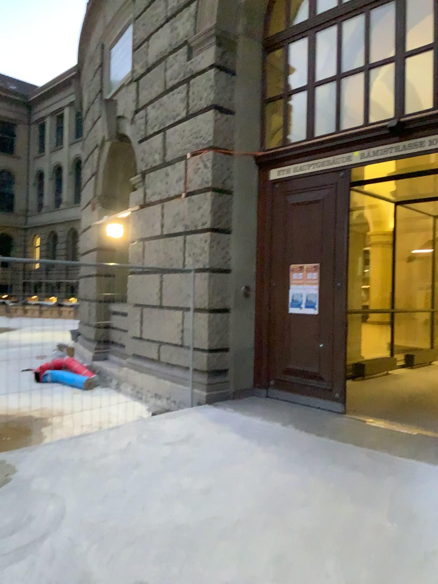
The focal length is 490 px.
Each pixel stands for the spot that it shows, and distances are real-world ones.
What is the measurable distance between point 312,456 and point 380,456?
60 centimetres

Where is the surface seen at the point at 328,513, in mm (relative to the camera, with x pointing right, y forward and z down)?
(720, 3164, 1486)

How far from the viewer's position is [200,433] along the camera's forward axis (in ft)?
14.9

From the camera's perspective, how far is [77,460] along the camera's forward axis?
3977 mm

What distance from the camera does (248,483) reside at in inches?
142

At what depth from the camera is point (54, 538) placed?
281 centimetres

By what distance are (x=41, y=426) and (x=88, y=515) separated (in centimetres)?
162

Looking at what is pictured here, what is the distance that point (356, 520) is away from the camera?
3088 mm

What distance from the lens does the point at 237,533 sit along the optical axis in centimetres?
288

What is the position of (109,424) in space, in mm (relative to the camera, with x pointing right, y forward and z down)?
(-1092, 4875, 1394)

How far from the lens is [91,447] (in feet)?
13.9

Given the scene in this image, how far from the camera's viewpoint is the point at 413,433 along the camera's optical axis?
477 centimetres

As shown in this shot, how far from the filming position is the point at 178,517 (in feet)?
10.2

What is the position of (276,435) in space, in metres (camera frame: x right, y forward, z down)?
(0.54, 4.55, 1.41)
